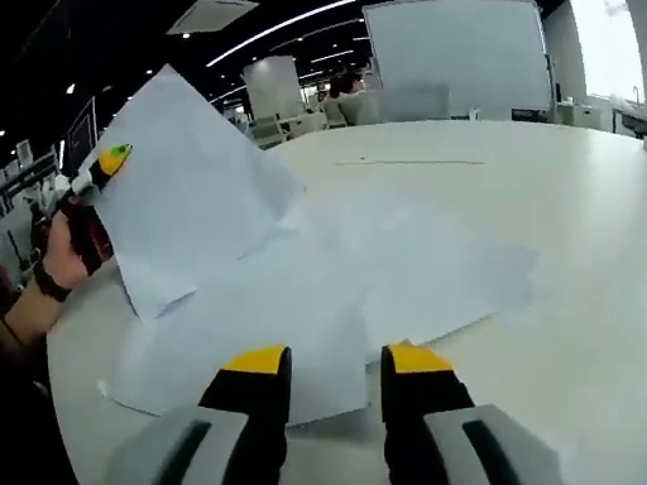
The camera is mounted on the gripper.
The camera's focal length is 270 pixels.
Point 224,18 sits 236.3 cm from the camera.
Looking at point 560,172 and point 326,62, the one further back is point 326,62.
Comparing point 230,155 with point 418,73, the nearer to the camera is point 230,155.
distance from point 230,155 to point 560,172 is roughly 46.2 cm
The image puts point 149,149 at a depth of 25.9 cm.
From the viewpoint of this photo, point 188,106 is 26.8 cm away.
